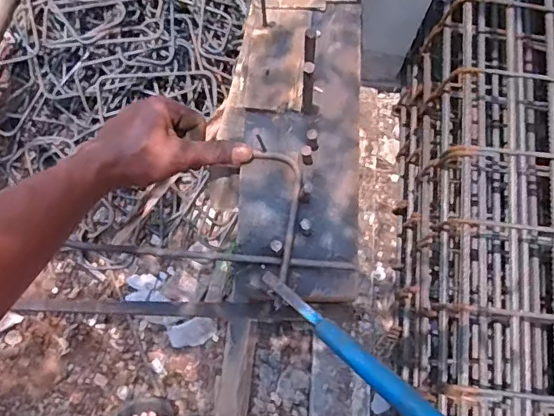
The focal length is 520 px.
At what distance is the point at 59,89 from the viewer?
1.193 m

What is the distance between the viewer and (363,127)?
4.600ft

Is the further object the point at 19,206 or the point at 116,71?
the point at 116,71

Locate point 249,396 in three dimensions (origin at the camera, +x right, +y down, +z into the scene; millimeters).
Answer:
(-64, 440, 1210)

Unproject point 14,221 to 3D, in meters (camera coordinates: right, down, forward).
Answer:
(-0.178, 0.009, 0.355)

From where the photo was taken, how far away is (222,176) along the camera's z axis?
1.803 ft

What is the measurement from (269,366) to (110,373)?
0.367m

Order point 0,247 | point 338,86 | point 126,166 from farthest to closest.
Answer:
point 338,86 → point 126,166 → point 0,247

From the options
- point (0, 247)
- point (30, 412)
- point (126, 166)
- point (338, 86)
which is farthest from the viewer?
point (30, 412)

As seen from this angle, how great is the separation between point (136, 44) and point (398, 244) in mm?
765

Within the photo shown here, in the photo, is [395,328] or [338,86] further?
[395,328]

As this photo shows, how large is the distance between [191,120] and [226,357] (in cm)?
80.0

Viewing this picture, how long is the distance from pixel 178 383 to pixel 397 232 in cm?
63.1

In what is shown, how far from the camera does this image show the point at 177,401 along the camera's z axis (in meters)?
1.203

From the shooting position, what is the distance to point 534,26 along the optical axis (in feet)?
3.612

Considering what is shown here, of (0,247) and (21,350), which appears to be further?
(21,350)

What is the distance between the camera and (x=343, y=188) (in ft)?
1.703

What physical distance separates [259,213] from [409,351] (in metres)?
0.643

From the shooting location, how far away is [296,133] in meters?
0.538

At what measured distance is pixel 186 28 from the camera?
1.221 meters

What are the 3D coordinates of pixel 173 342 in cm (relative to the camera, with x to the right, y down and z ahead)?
(-24.1, 31.4, 121.5)

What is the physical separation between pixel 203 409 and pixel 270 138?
34.25 inches

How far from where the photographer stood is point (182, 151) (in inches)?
19.64
